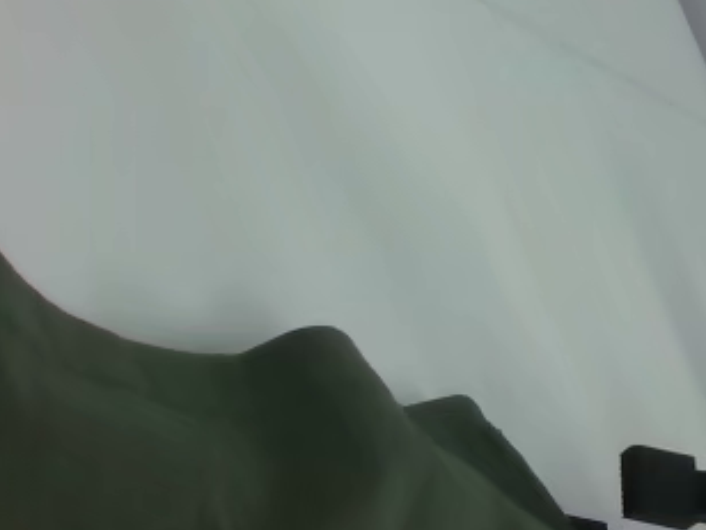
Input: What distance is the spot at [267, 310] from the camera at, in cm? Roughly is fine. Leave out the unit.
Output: 39
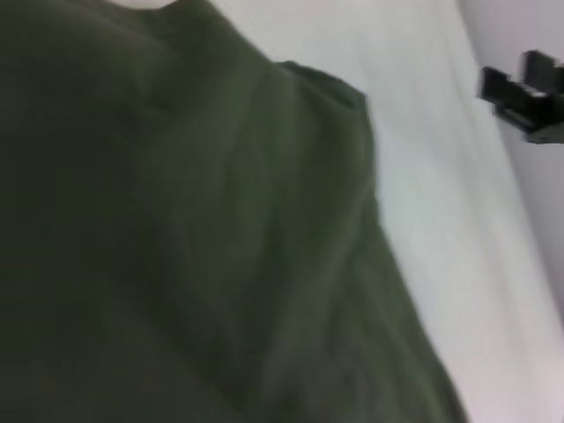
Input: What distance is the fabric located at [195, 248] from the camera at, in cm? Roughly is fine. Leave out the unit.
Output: 18
